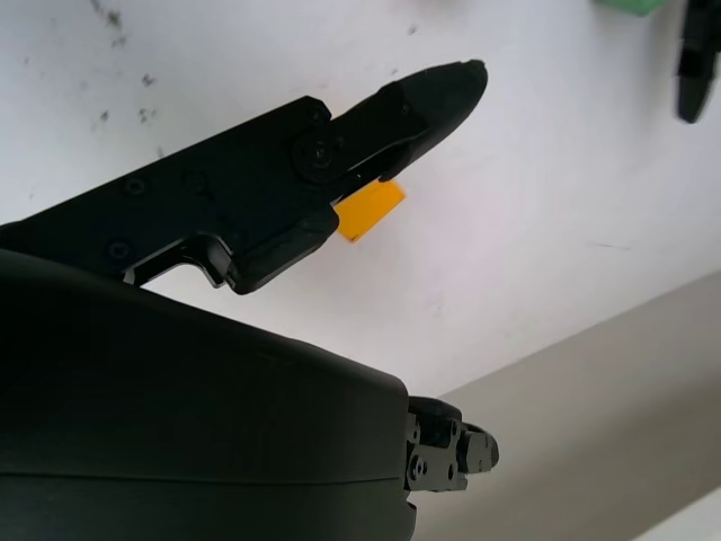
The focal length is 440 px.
Could you estimate how far the spot at (379,224) is from the camera (m)? Reply in plain English.
Answer:
Relative to the camera, the spot at (379,224) sits at a depth of 0.372 meters.
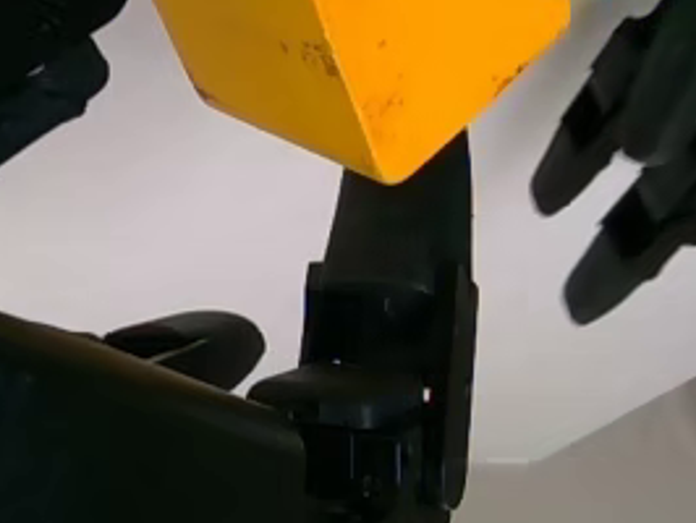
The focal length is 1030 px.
Could you estimate how far the spot at (665,320) is from the camera (m)? Reply in plain English.
Answer:
Relative to the camera, the spot at (665,320) sits at a depth of 0.744 meters.
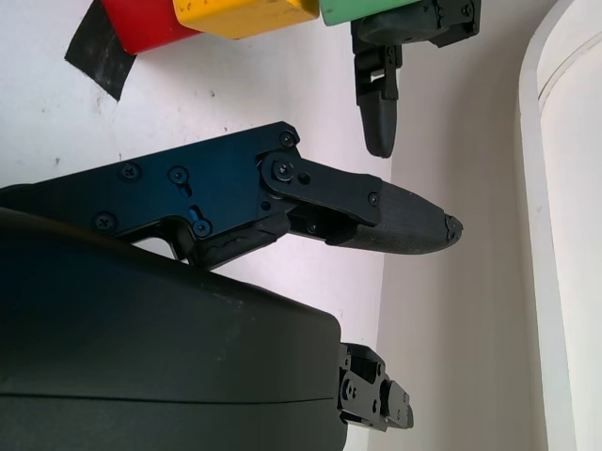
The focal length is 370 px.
Could you estimate how far the spot at (494,435) is from the camera (m)? Reply in plain English.
Answer:
Relative to the camera, the spot at (494,435) sits at a depth of 0.608 meters.
